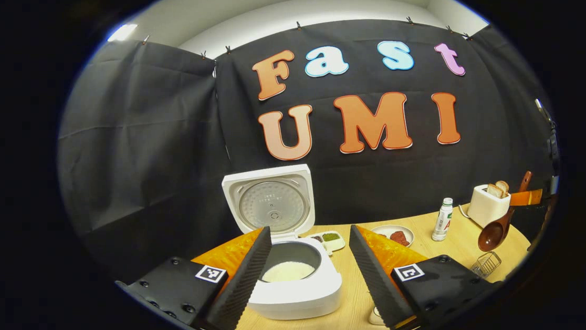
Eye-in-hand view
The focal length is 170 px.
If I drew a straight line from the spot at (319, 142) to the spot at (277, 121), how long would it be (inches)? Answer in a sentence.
As the crow flies, the spot at (319, 142) to the spot at (277, 121) is 10.9 inches.

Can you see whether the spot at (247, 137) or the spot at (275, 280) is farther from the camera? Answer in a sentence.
In this photo, of the spot at (247, 137) and the spot at (275, 280), the more distant one is the spot at (247, 137).

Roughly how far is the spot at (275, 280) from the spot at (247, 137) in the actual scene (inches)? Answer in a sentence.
Between the spot at (275, 280) and the spot at (247, 137), the distance is 34.9 inches.

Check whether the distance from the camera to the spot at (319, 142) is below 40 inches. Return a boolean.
true

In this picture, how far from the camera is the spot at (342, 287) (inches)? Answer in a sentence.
Looking through the camera, the spot at (342, 287) is about 14.0 inches away.

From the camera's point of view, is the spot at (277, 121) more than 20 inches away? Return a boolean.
true

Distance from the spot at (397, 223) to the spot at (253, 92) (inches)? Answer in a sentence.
Between the spot at (253, 92) and the spot at (397, 223), the distance is 45.1 inches.

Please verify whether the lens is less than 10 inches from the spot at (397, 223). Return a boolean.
false

